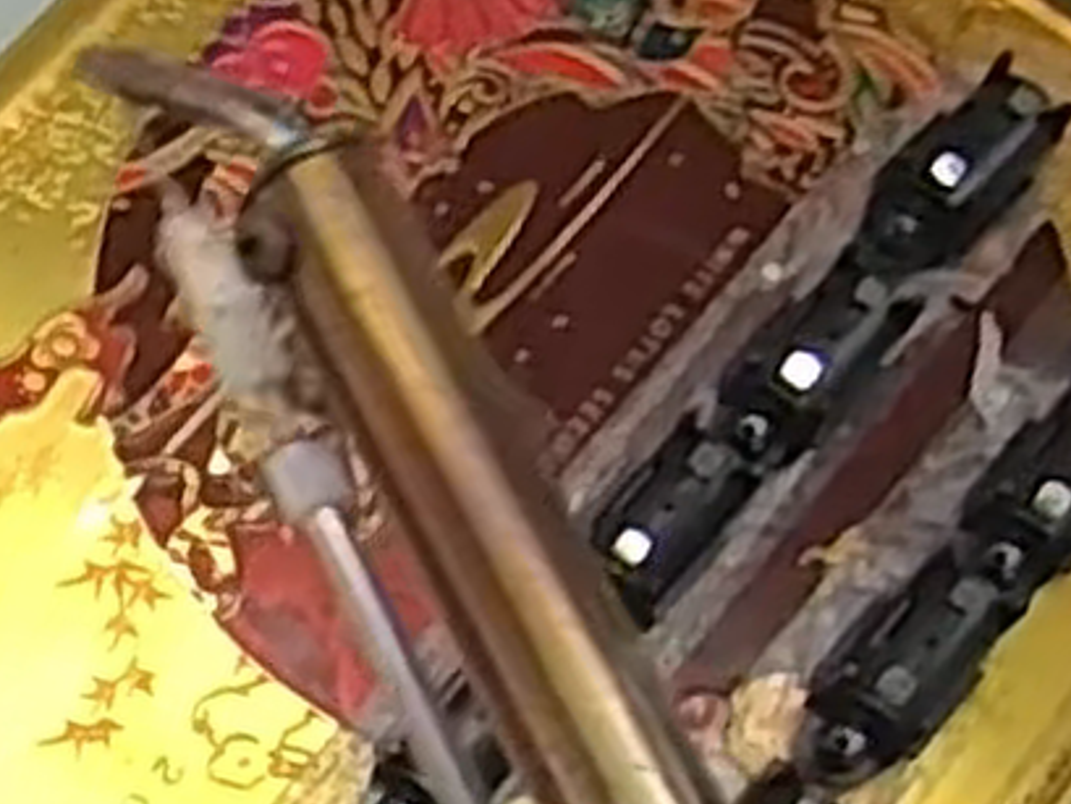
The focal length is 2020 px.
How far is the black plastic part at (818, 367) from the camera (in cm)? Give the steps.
Edge pixels: (880, 278), (736, 451)
Actual size ≈ 3.2 cm
Size in pixels = √((880 − 736)² + (451 − 278)²) = 225 px
Distance from the camera = focal length × actual size ÷ size in pixels = 2020 × 3.2 ÷ 225 = 28.7 cm
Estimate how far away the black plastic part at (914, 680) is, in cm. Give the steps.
Edge pixels: (1016, 543), (809, 779)
Actual size ≈ 4.3 cm
Size in pixels = √((1016 − 809)² + (779 − 543)²) = 314 px
Distance from the camera = focal length × actual size ÷ size in pixels = 2020 × 4.3 ÷ 314 = 27.7 cm
